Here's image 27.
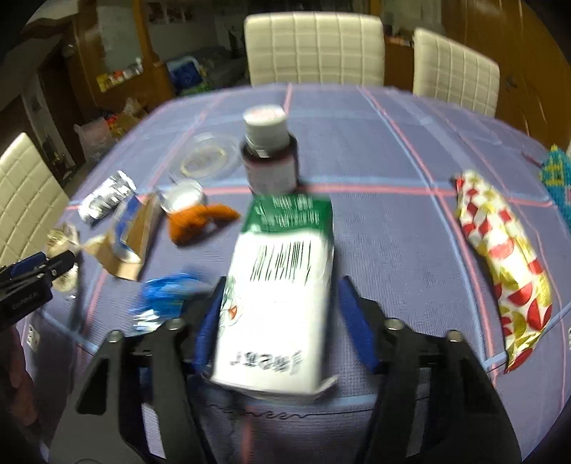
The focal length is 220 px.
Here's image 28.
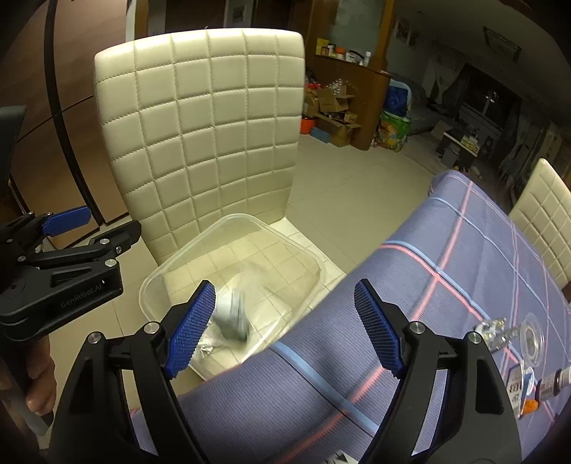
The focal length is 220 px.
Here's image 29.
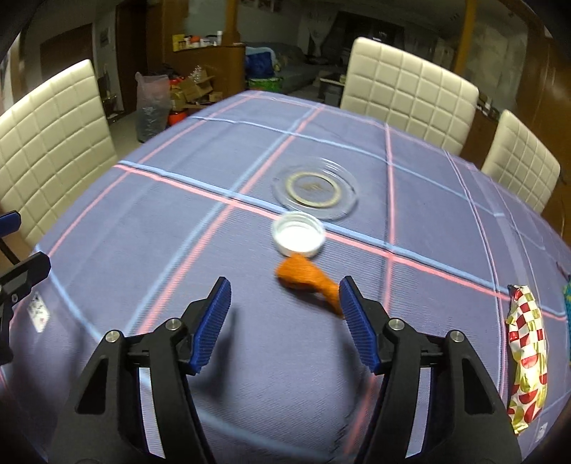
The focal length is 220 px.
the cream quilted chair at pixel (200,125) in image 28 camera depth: 12.9 in
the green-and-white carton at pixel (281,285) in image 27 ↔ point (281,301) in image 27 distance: 0.3 in
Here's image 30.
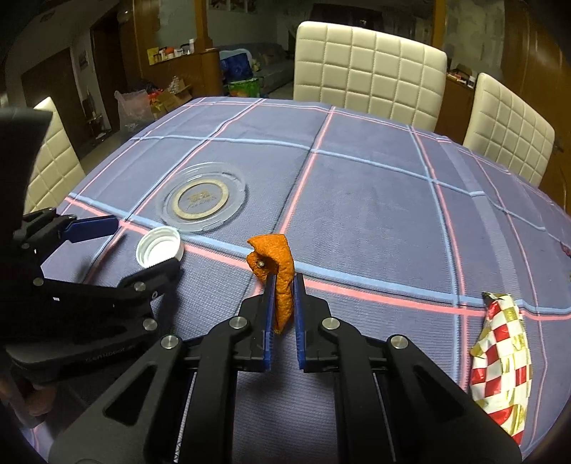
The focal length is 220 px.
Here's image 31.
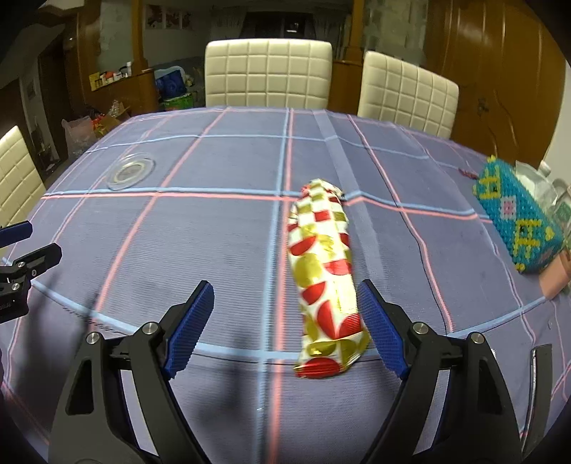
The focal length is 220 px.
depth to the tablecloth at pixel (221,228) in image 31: 8.1 in
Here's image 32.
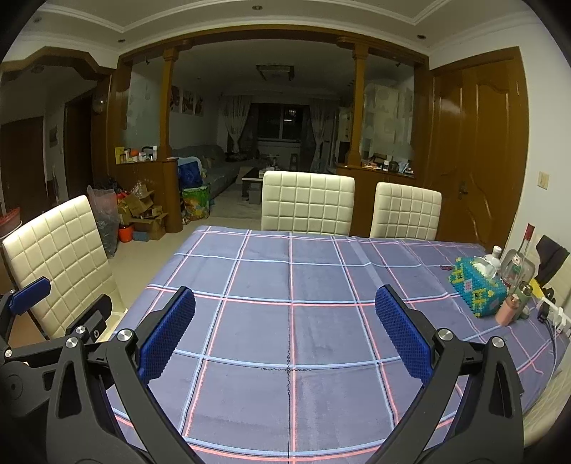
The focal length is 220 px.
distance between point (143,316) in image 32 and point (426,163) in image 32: 98.4 in
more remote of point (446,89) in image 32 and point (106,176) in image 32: point (106,176) in image 32
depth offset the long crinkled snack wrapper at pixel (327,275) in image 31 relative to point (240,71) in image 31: -16.1 in
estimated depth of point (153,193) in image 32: 86.4 in
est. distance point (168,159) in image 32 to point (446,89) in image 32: 117.5 in
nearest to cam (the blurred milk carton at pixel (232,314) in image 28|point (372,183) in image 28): the blurred milk carton at pixel (232,314) in image 28
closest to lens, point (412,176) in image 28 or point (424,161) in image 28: point (412,176) in image 28
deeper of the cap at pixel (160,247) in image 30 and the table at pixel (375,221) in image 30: the table
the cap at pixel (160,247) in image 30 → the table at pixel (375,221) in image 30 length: 7.1 in
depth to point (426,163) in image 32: 74.5 in
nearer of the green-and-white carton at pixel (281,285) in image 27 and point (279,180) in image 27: the green-and-white carton at pixel (281,285) in image 27
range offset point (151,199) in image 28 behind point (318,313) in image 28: 6.4 in
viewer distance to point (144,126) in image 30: 67.0 in
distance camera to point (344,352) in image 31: 4.4 in
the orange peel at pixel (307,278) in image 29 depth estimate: 5.2 in
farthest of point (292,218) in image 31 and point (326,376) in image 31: point (292,218) in image 31
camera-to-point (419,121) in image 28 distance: 104.1 in
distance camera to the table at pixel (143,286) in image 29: 5.3 in
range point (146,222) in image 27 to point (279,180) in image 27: 4.5 in
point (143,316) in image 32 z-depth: 14.8 in
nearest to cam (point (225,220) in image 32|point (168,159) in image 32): point (168,159) in image 32
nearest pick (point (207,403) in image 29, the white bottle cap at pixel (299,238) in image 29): point (207,403) in image 29
